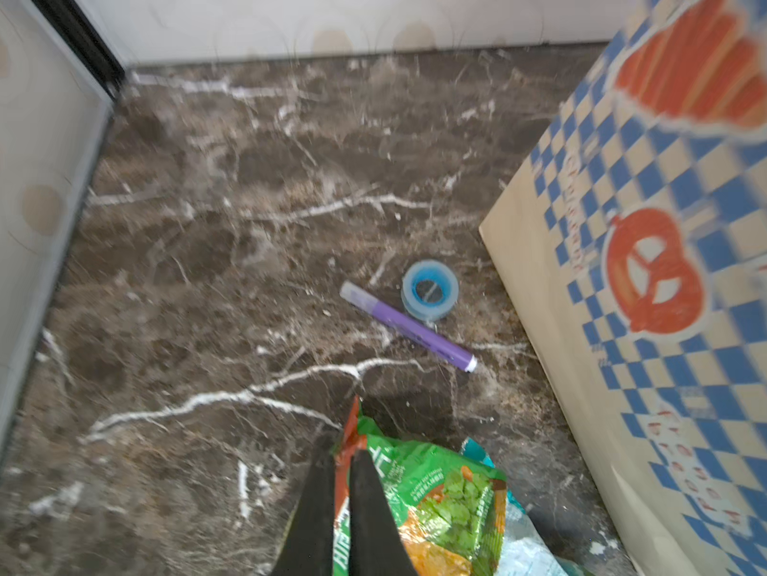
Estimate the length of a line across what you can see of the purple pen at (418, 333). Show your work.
True size ~ 13.3 cm
Edge pixels: (341, 288), (475, 367)
Size in the image = sqrt((475 - 341)**2 + (367 - 288)**2) = 156 px
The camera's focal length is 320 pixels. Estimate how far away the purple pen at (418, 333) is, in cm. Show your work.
Distance = focal length * true size / size in the image = 320 * 13.3 / 156 = 27.3 cm
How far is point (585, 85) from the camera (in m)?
0.168
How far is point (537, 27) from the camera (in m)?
0.411
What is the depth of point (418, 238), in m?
0.325
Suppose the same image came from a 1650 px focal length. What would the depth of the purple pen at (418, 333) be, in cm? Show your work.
Distance = focal length * true size / size in the image = 1650 * 13.3 / 156 = 140.7 cm
